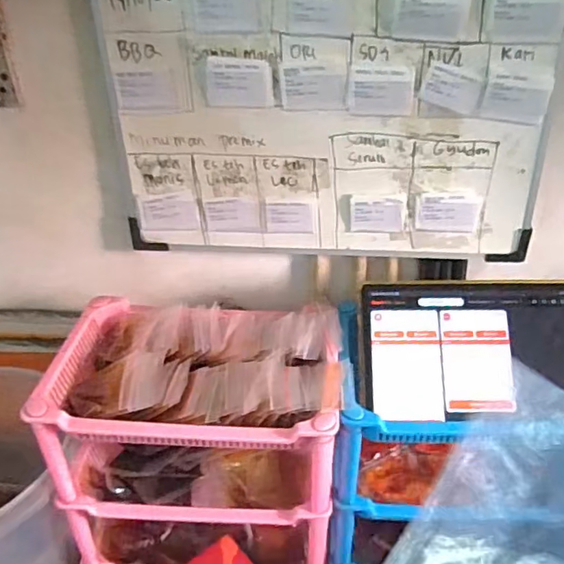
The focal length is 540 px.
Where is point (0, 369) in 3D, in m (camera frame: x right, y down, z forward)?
(-0.422, 0.131, 0.843)

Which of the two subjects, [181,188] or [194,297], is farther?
[194,297]

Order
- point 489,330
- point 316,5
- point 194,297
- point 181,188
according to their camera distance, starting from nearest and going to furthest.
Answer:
point 316,5
point 489,330
point 181,188
point 194,297

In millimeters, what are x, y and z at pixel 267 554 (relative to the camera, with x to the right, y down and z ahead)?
(-19, 366, 735)

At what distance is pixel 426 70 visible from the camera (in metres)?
0.556

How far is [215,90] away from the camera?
0.589 metres

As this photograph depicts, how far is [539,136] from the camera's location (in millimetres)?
571

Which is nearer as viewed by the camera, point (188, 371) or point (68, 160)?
point (188, 371)

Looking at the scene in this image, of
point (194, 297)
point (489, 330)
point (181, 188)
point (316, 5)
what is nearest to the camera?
point (316, 5)

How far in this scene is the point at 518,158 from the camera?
58.8 cm

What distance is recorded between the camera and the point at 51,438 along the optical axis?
56.8 cm

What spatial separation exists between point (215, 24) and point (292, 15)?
81 mm

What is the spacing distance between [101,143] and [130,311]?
0.207 metres

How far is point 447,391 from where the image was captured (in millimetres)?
582

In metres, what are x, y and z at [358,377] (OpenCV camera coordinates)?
(0.085, 0.106, 0.593)

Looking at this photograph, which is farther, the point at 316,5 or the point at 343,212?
the point at 343,212

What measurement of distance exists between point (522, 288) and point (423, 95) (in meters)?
0.247

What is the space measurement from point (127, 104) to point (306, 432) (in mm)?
403

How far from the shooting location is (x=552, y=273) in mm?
704

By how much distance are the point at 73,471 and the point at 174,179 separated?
14.26 inches

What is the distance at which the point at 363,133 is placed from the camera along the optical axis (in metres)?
0.601

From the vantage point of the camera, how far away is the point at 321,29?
1.796 feet

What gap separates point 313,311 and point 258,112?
23.9 centimetres
